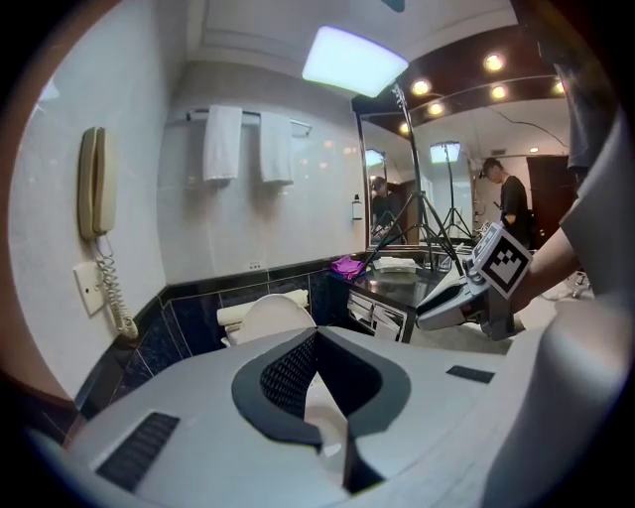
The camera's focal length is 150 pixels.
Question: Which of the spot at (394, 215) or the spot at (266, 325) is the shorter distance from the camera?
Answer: the spot at (266, 325)

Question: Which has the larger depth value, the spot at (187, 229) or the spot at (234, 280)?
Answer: the spot at (234, 280)

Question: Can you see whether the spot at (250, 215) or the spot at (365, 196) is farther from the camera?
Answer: the spot at (365, 196)

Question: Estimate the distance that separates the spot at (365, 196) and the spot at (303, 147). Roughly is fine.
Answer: about 54 centimetres

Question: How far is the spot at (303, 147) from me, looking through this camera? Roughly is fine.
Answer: about 72 centimetres

